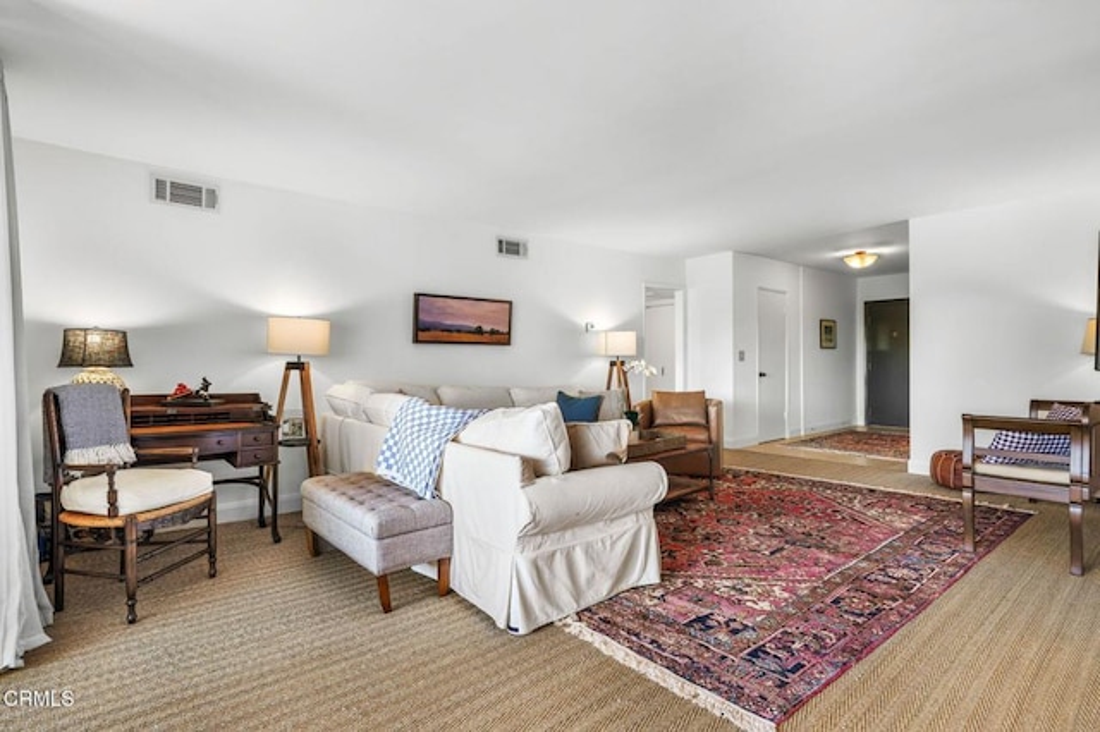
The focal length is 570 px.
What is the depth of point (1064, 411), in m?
3.666
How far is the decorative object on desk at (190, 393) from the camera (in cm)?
350.0
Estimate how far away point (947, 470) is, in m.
4.469
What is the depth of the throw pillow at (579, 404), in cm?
479.3
